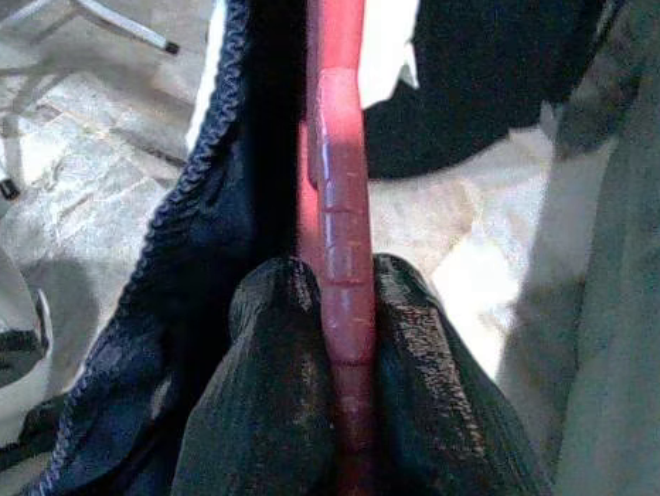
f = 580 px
please estimate depth for the red bar at (x=336, y=148)
Give it in centimetres.

8cm

From where this photo was taken, how far away is the spot at pixel (x=548, y=377)? Give it in centimetres.

91cm

How far off is the spot at pixel (x=88, y=89) from whoever took this picture? Give it in centimetres.

111cm

How big is the depth gap between the spot at pixel (x=591, y=169) and the spot at pixel (x=155, y=186)? Give it in centimetres.

18cm

Give the depth of the spot at pixel (x=14, y=197) relative to the camera. Give it in centimetres.

94cm

In this picture, how far from the camera is the spot at pixel (x=371, y=384)? Give it in centimetres.

7cm

